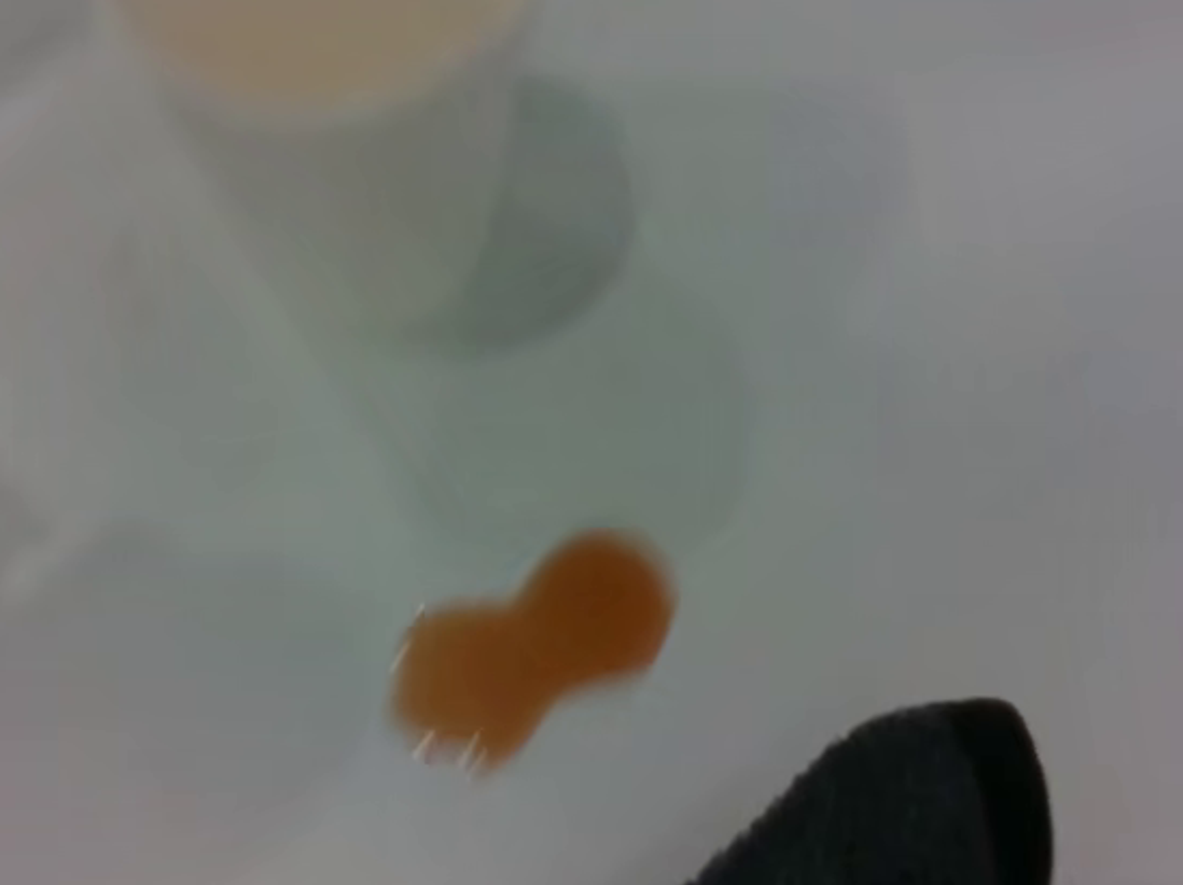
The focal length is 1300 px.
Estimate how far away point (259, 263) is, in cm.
29.4
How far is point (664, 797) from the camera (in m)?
0.246
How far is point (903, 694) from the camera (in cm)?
25.5
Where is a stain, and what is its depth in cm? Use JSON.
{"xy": [531, 642], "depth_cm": 25.8}
